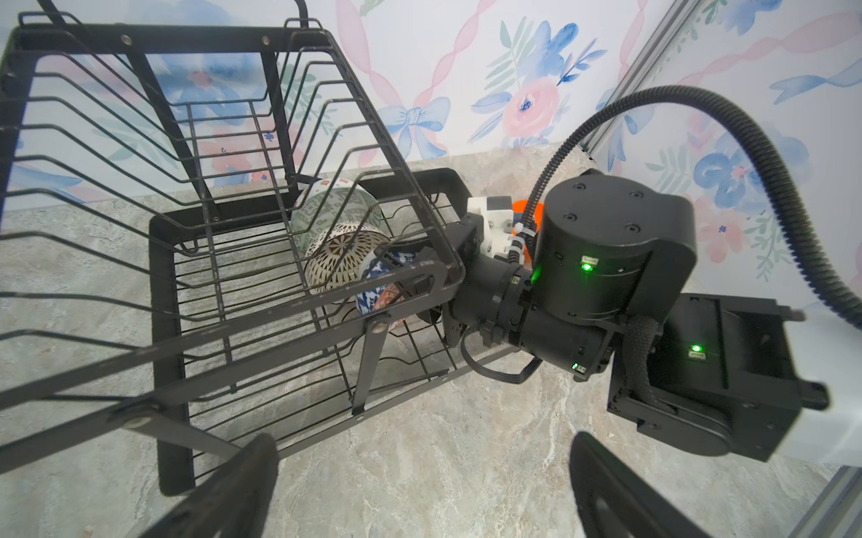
Operator: What's the along-axis gap between the gripper tips and the grey-green bowl @ (x=335, y=209)? In centimetres, please.
Robot: Approx. 28.3cm.
Operator: Is the gripper pointing at the grey-green bowl @ (x=335, y=209) tightly enough, meaning within 5cm?
Robot: Nope.
Operator: Would a move to the left bring the gripper in line with the brown-lattice bowl @ (x=344, y=256)?
Robot: Yep.
Operator: Determine if the end effector, advanced 31cm along its pointing direction, would still be short of the brown-lattice bowl @ (x=344, y=256).
Robot: Nope.
